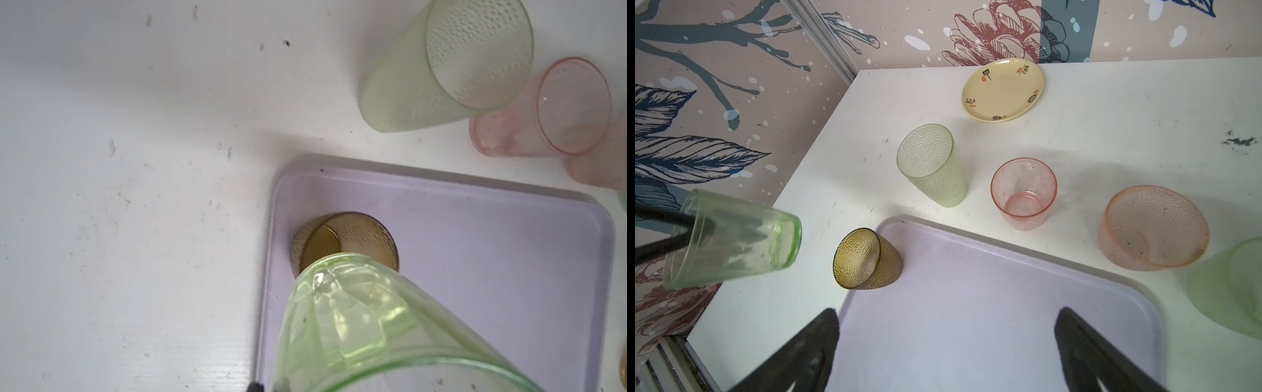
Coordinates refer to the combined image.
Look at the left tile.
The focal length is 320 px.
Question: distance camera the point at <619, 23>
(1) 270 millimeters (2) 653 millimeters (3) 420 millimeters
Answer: 3

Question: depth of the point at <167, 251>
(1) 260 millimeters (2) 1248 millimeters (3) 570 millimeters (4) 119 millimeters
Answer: 1

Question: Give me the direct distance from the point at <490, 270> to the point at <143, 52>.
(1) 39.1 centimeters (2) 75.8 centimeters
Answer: 1

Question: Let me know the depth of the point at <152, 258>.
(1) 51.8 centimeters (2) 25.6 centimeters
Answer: 2

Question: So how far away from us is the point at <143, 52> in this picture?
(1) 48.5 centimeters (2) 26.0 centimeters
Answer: 2

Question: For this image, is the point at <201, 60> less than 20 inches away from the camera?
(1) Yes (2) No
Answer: 1

